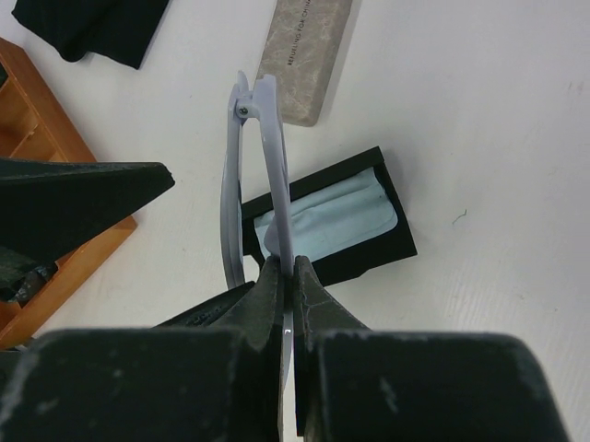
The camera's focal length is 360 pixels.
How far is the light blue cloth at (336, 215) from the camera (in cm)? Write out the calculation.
Physical size ≈ 6.2 cm
Edge pixels: (325, 187), (350, 246)
Apparent size = √((350 − 325)² + (246 − 187)²) = 64 px
Distance from the camera = focal length × physical size ÷ apparent size = 360 × 6.2 ÷ 64 = 34.9 cm
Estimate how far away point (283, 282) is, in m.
0.12
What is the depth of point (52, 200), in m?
0.12
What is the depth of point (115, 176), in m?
0.13
